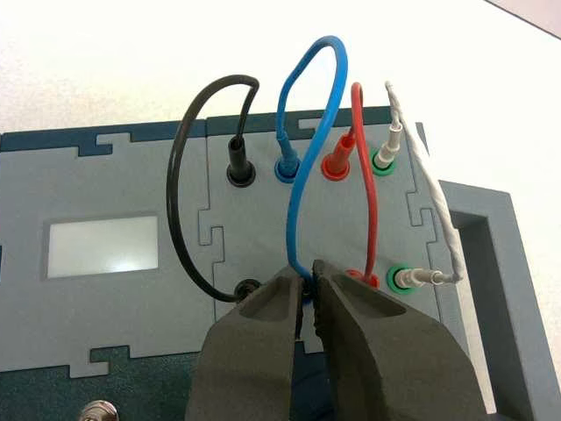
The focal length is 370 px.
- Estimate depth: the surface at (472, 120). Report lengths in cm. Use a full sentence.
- In this image, the depth of the surface at (472, 120) is roughly 28.8 centimeters.
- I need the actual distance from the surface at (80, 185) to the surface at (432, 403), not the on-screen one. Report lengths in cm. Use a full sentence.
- Measured point to point, the surface at (80, 185) and the surface at (432, 403) are 17.0 centimeters apart.
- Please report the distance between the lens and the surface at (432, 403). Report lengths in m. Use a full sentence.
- The range from the camera to the surface at (432, 403) is 0.070 meters.
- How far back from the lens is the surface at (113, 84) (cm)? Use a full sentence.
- The camera sees the surface at (113, 84) at a depth of 28.6 centimeters.
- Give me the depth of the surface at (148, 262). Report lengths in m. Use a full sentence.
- In this image, the depth of the surface at (148, 262) is roughly 0.169 meters.
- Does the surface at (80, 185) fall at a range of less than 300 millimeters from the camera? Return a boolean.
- true
